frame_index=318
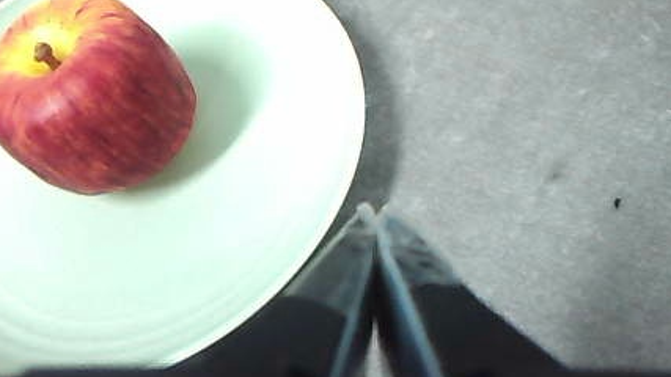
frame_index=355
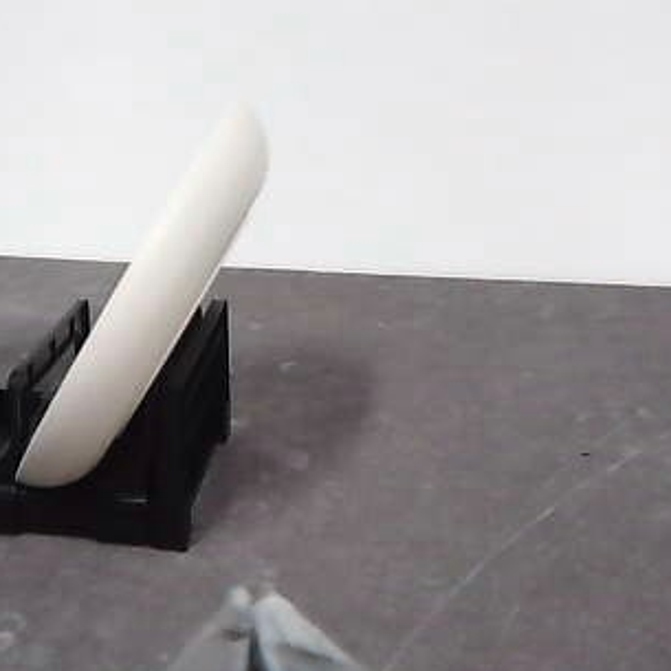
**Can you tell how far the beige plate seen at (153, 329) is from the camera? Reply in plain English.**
Along the camera's viewing axis, the beige plate seen at (153, 329) is 0.375m out.

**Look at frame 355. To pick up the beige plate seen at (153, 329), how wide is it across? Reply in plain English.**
Side to side, the width of the beige plate seen at (153, 329) is about 0.032m.

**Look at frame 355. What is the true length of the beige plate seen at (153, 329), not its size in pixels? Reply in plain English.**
At full length, the beige plate seen at (153, 329) measures close to 0.173m.

